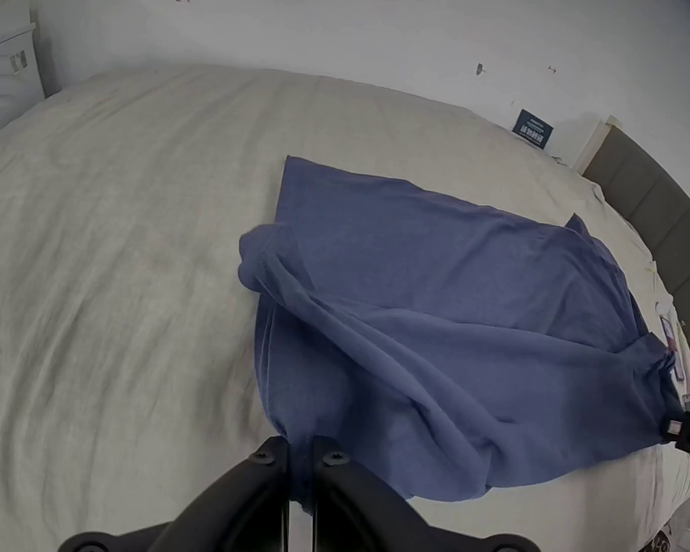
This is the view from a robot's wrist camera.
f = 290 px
> Find how much deeper pixel 437,87 is than pixel 489,273 in this image. I need it in mm. No need to be exact. Reply in plain English.
Estimated 580 mm.
> Please identify which of pixel 168,416 and pixel 126,312 is nearest the camera. Reply in plain English.
That would be pixel 168,416.
> Find how much deeper pixel 405,134 is than pixel 396,263 in this image. I need it in mm. No need to be exact. Reply in plain English.
237 mm.
> What's the 3D distance pixel 126,312 to pixel 168,416 in mm? No need to be exact. Reply in plain English.
Best guess: 84 mm.
